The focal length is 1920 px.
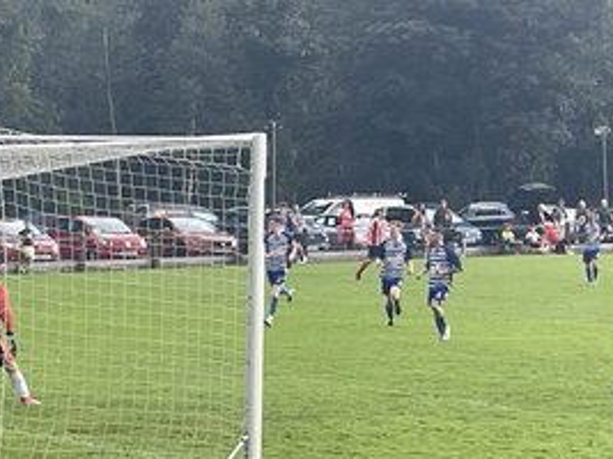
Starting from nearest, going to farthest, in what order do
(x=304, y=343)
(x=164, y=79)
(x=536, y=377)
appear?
1. (x=536, y=377)
2. (x=304, y=343)
3. (x=164, y=79)

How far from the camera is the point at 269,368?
22236 millimetres

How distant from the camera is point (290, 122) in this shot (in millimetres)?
75249

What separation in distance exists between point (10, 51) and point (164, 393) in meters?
52.7

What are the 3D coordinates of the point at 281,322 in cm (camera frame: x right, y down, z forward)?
(-39, 142, 2945)

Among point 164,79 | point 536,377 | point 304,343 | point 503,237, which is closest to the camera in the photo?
point 536,377

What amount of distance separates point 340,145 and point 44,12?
13.0m

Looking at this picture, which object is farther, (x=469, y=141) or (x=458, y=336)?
(x=469, y=141)

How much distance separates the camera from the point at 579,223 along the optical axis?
54773mm

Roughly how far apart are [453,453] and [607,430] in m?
1.94

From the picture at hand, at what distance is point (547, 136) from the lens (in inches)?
2884

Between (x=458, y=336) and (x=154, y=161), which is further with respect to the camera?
(x=458, y=336)

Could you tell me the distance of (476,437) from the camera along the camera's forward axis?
16.3 metres

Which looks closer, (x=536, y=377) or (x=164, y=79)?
(x=536, y=377)

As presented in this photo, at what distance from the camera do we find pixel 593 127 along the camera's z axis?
76.0 metres

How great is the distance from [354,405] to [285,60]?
5681cm

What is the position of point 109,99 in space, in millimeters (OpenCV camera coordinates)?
(-7735, -5089, 75789)

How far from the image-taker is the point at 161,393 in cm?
1955

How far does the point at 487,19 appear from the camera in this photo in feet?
244

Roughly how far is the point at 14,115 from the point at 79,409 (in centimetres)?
5220

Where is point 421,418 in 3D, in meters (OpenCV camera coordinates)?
(1.04, 1.72, 17.41)

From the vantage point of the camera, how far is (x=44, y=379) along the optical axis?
21.2m

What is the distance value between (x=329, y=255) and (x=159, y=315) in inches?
1044
